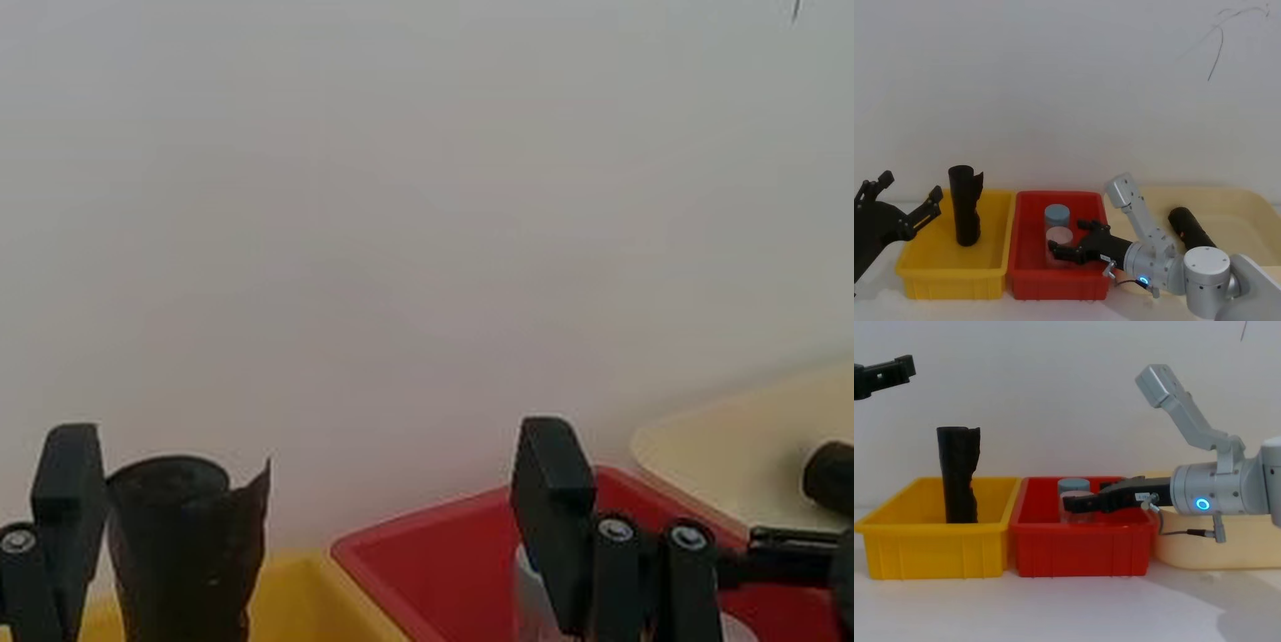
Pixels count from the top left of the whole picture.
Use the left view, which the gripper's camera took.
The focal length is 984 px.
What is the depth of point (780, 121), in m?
0.634
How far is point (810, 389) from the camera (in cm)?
63.6
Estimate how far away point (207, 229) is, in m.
0.493
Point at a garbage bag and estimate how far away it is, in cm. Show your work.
Location: (184, 558)
Edges: (115, 570), (259, 570)
Size in the image = 259 − 115 = 144 px
Real size ≈ 5.2 cm
Distance from the camera = focal length × real size / size in the image = 984 × 5.2 / 144 = 35.5 cm
